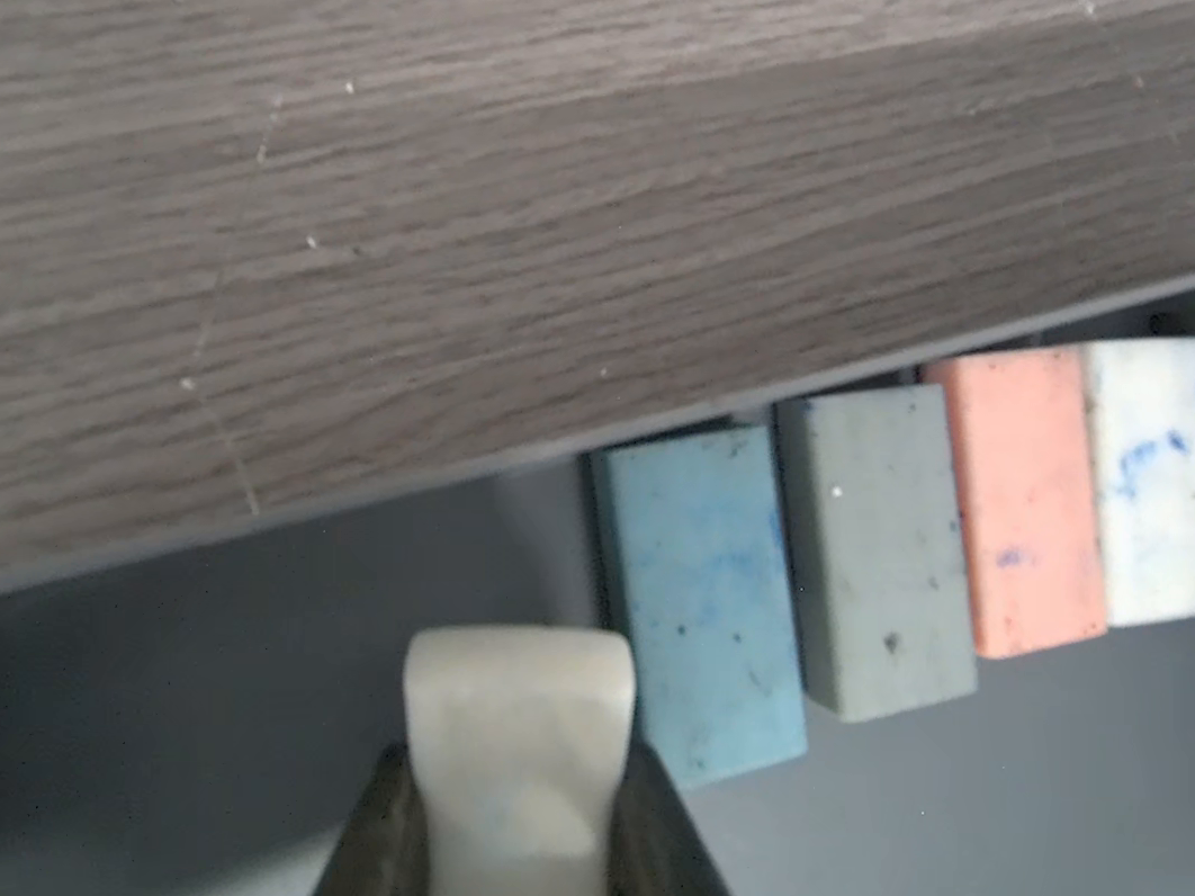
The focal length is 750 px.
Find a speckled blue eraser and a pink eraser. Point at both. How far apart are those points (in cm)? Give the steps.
Speckled blue eraser: pixel (699, 585), depth ≈ 10.4 cm
Pink eraser: pixel (1021, 450), depth ≈ 11.8 cm
Difference across the image ≈ 5.6 cm
Depth difference = 11.8 − 10.4 = 1.4 cm
Total distance = √(difference across the image² + depth difference²) = √(5.6² + 1.4²) = 5.8 cm
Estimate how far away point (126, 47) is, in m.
0.10
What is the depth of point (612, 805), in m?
0.08
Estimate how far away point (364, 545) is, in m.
0.10
